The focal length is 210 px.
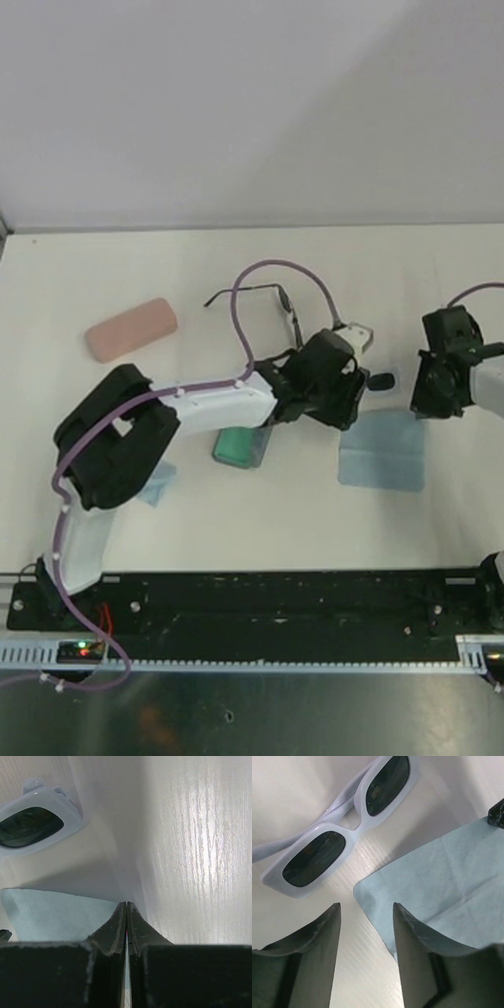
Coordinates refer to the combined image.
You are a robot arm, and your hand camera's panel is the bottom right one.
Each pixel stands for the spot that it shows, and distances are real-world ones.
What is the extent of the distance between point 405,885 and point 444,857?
0.147 ft

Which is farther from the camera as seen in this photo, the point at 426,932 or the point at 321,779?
the point at 321,779

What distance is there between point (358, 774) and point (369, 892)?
0.307 feet

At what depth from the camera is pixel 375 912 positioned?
17.7 centimetres

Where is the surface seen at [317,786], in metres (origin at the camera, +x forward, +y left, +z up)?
(0.154, 0.046, 0.073)

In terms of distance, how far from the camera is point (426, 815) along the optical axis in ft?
0.59

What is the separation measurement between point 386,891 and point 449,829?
3.13 inches

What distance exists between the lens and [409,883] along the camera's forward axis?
0.18 m

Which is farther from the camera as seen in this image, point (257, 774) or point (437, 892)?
point (437, 892)

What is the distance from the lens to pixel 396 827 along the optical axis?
0.17 meters

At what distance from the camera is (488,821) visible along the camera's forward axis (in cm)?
16.7

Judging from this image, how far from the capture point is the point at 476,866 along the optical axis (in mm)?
197

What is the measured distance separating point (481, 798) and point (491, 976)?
7.58 inches

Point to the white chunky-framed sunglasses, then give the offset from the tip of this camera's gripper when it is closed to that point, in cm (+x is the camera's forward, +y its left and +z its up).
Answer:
(341, 829), offset (-1.0, 1.6, 5.4)

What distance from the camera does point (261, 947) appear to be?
6.19 inches

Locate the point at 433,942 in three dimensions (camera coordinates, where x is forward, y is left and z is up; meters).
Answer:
(0.080, -0.022, -0.023)

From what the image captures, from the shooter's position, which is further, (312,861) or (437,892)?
(437,892)

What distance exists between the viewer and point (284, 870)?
0.13m
